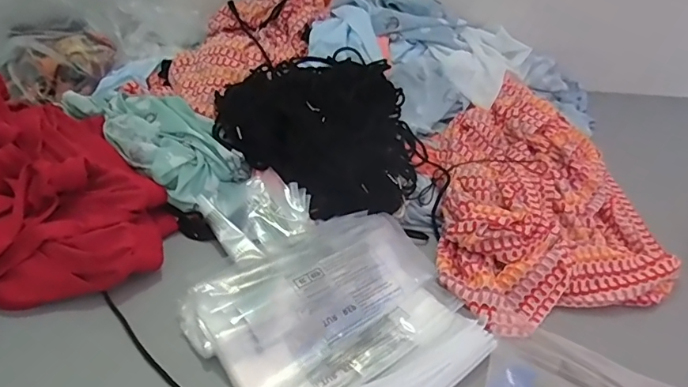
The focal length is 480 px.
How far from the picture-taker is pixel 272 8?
948 mm

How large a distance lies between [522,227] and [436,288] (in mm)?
154

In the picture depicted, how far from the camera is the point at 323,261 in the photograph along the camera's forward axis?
23.40 inches

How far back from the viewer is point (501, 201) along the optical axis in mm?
725

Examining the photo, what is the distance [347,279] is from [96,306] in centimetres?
30.6

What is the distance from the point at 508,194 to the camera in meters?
0.730

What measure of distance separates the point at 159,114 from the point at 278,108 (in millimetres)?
202

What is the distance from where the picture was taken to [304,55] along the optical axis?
894mm

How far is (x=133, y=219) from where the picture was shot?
2.054ft

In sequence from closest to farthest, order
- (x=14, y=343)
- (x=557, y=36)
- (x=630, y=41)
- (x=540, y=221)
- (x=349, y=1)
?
(x=14, y=343) → (x=540, y=221) → (x=349, y=1) → (x=630, y=41) → (x=557, y=36)

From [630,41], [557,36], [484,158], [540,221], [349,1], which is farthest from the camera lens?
[557,36]

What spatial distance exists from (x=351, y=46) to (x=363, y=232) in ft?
1.299

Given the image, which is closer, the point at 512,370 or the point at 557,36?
the point at 512,370

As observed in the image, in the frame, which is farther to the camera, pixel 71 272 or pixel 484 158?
pixel 484 158

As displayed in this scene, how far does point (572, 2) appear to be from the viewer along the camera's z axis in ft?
4.038

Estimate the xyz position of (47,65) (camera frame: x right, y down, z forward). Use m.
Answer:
(-0.534, -0.231, 0.862)

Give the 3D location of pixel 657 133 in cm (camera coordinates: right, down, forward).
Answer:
(89.3, -17.2, 136.7)

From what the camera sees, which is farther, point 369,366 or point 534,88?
point 534,88

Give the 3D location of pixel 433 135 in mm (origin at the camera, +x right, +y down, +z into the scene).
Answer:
(157, -101, 837)

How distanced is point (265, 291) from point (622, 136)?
4.257ft

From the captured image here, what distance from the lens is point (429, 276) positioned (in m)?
0.662

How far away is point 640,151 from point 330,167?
1173 mm

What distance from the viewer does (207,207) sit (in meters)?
0.696
